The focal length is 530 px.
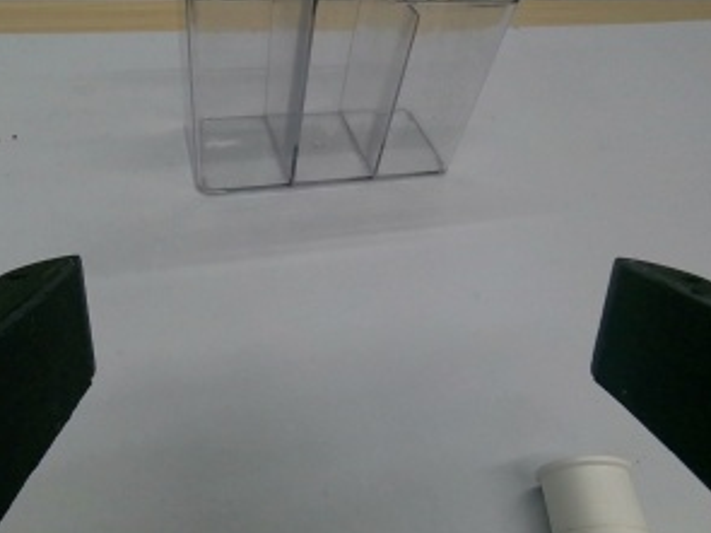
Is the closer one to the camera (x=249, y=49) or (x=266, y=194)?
(x=249, y=49)

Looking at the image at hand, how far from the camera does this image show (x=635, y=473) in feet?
0.600

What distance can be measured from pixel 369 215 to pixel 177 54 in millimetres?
165

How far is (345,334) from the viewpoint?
0.647ft

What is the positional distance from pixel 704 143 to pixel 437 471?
284 millimetres

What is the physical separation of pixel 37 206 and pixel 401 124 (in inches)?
6.33

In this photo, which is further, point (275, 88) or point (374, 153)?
point (374, 153)

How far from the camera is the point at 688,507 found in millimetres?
178

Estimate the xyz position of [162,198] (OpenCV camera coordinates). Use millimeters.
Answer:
(-86, -30, 225)

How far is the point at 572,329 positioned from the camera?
8.62 inches

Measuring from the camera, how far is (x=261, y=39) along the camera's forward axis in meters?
0.183

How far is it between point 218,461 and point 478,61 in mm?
183

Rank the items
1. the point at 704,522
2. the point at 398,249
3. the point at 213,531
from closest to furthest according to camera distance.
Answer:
the point at 213,531, the point at 704,522, the point at 398,249

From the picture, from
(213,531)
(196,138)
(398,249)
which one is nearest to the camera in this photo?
(213,531)

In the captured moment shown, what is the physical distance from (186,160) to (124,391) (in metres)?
0.122

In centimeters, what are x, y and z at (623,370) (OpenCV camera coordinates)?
(4.5, 1.8, 9.3)

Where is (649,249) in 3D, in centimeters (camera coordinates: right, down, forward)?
(13.8, -0.8, 26.0)

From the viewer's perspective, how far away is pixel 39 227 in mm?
202

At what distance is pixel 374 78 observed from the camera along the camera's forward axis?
0.212m

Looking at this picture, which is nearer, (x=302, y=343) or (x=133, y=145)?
(x=302, y=343)

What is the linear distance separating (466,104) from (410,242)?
6.6 centimetres

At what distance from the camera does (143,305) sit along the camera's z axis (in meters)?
0.188

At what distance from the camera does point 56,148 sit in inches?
9.18
